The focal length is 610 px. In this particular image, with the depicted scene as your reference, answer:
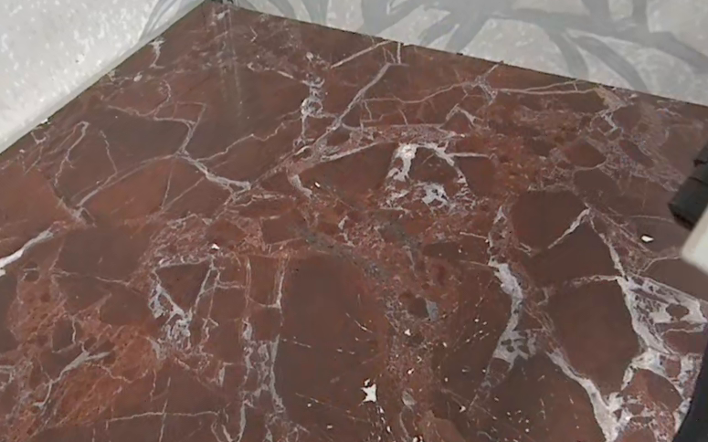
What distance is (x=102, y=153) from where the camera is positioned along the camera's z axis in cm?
53.9

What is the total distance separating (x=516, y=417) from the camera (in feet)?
1.165

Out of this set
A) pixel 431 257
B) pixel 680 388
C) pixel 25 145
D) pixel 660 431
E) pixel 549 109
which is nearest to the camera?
pixel 660 431

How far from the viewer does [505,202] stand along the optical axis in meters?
0.497

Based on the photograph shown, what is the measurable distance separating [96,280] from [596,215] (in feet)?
1.232

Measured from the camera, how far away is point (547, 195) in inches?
19.79

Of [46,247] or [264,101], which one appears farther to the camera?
[264,101]

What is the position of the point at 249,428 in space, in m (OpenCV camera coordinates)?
(-0.061, 0.114, 0.345)

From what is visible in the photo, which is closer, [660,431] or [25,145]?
[660,431]

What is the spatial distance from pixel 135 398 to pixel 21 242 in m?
0.179

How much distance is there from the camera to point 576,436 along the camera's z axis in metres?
0.347

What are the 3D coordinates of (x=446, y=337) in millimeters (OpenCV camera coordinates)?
(59, 72, 398)

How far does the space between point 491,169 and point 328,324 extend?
0.208 meters

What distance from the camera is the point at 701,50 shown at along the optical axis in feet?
2.137

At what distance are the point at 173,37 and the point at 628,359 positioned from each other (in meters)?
0.554

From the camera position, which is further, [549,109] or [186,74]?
[186,74]

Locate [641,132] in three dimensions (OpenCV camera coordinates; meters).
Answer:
(0.249, -0.068, 0.568)

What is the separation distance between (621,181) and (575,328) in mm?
164

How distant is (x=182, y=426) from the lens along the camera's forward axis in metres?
0.345

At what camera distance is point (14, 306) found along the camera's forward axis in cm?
41.0

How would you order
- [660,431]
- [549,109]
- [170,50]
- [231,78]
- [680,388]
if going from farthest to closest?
[170,50] > [231,78] > [549,109] > [680,388] > [660,431]

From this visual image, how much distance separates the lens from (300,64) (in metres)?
0.654

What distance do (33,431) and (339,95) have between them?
1.291ft
